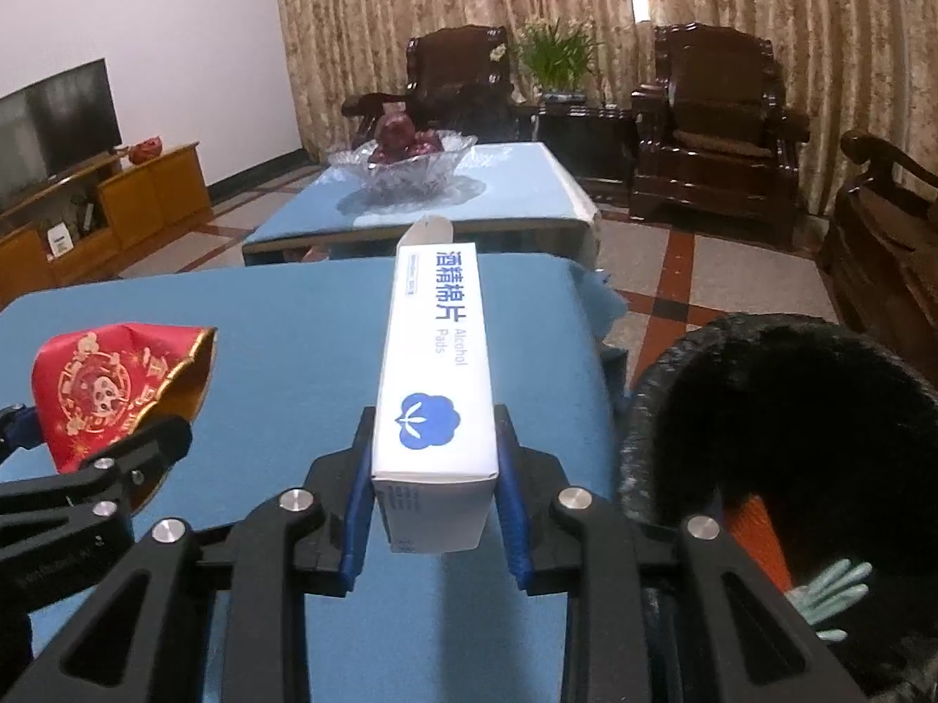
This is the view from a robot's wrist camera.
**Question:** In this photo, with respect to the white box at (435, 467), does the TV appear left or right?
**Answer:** left

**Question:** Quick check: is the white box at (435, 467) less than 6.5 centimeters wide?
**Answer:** yep

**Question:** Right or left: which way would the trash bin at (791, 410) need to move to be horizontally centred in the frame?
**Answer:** left

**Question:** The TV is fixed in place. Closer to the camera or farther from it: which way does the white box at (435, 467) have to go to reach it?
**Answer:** farther

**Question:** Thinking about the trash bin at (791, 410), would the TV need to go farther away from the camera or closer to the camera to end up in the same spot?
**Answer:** closer

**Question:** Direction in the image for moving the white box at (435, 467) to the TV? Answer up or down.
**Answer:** up

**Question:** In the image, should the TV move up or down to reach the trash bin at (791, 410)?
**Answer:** down

